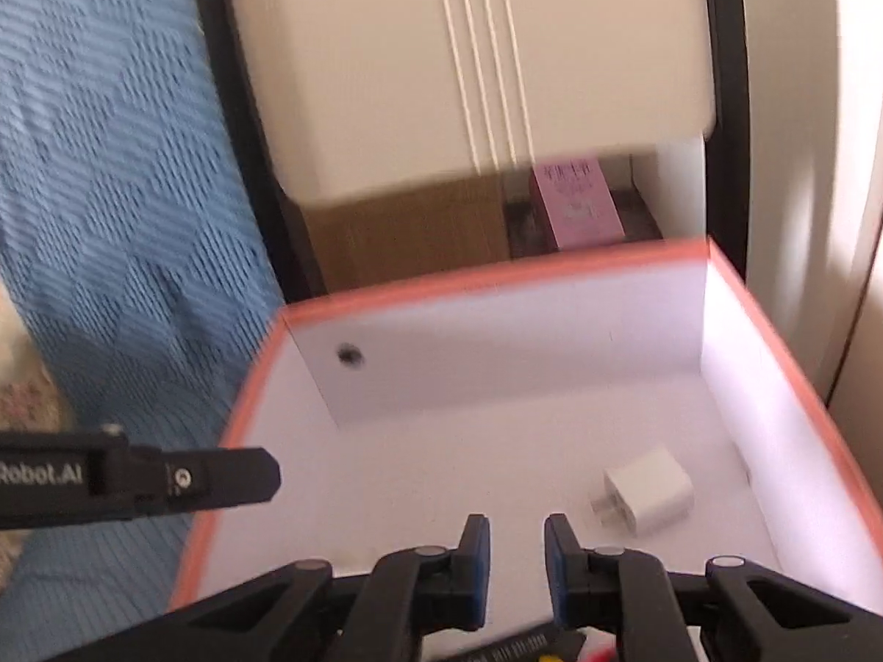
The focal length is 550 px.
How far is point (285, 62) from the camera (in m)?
0.252
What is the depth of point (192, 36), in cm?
23.2
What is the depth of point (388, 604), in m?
0.077
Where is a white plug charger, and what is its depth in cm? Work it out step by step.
Location: (648, 494)
Edges: (598, 513), (688, 476)
Size in the image = sqrt((688 - 598)^2 + (513 - 476)^2) = 97 px
Physical size ≈ 5.9 cm
Distance from the camera = focal length * physical size / size in the image = 550 * 5.9 / 97 = 33.5 cm
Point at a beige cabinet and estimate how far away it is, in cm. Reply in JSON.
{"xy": [467, 53], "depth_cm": 26.8}
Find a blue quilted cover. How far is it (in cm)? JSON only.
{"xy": [99, 162], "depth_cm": 28.6}
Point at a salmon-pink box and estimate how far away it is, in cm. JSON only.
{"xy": [828, 449], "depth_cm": 20.6}
